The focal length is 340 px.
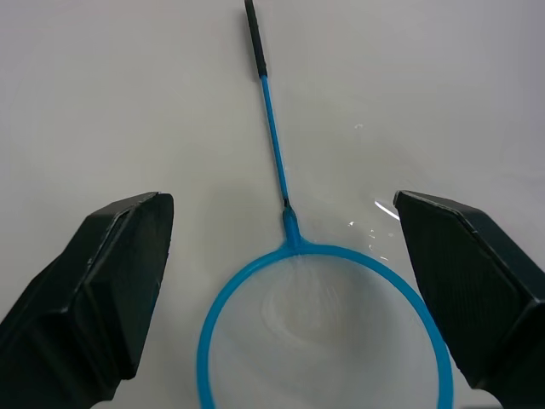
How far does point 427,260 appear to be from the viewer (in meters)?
0.082

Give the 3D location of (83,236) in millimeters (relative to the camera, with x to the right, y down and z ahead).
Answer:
(-37, 6, 65)

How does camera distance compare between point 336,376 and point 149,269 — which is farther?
point 336,376

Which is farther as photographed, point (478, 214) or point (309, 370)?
point (309, 370)

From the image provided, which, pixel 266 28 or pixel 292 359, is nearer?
pixel 292 359

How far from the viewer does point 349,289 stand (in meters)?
0.115

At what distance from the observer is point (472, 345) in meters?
0.066

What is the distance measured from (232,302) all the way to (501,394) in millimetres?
79

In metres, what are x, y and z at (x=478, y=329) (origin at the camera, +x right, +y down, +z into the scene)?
(0.040, 0.024, 0.064)

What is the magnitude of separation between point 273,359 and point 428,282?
58 mm

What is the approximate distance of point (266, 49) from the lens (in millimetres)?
142

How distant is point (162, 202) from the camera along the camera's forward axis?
0.092m

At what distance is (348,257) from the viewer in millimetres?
118

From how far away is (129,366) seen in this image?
68 millimetres

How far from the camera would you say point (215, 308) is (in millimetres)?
115

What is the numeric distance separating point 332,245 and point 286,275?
0.77 inches

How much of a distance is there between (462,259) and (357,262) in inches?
2.02

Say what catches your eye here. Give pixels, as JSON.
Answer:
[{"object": "net", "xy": [324, 327]}]
